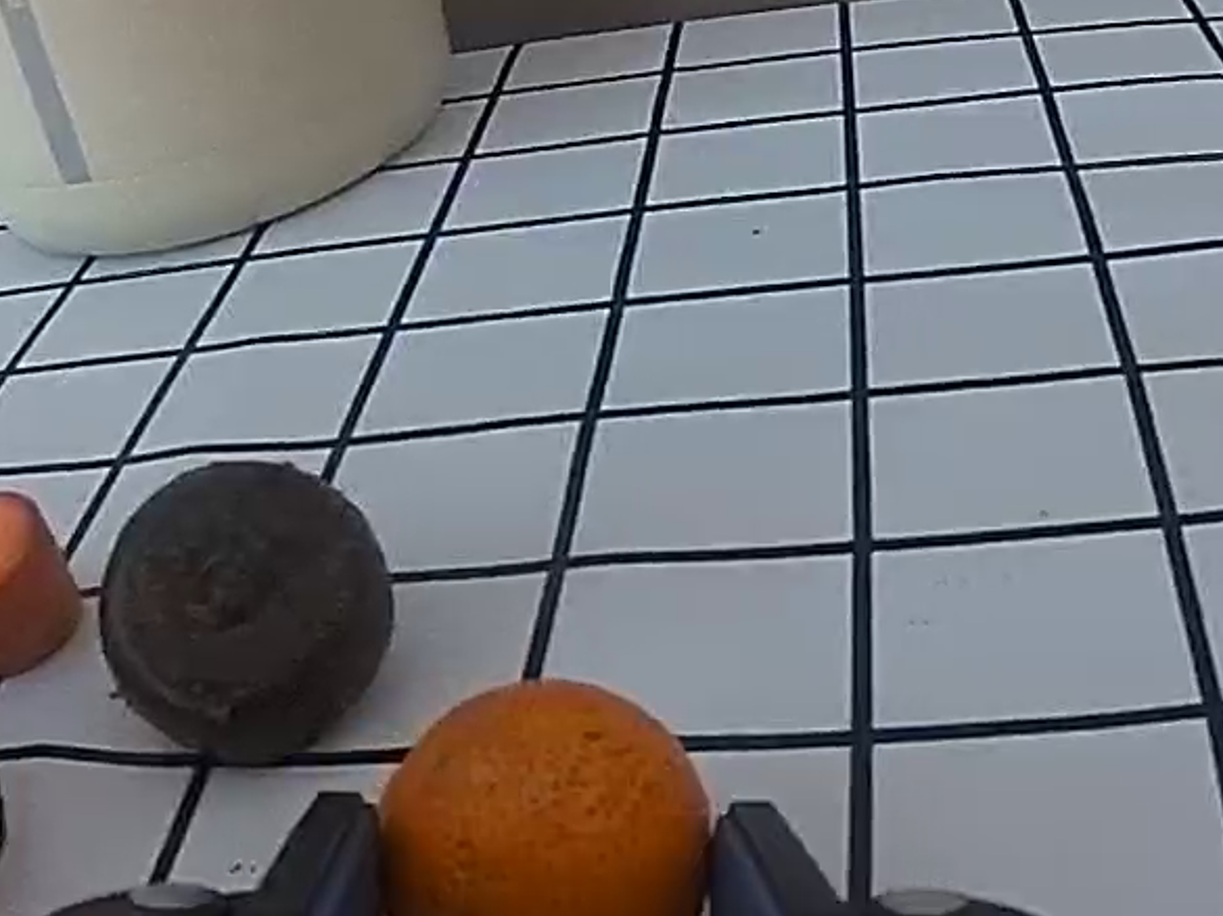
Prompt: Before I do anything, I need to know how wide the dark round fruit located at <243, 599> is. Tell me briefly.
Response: Just about 4.2cm.

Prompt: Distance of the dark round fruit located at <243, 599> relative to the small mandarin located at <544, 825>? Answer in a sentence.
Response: That's roughly 8.8cm.

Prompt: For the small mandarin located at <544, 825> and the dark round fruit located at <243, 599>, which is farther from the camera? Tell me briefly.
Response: Probably the dark round fruit.

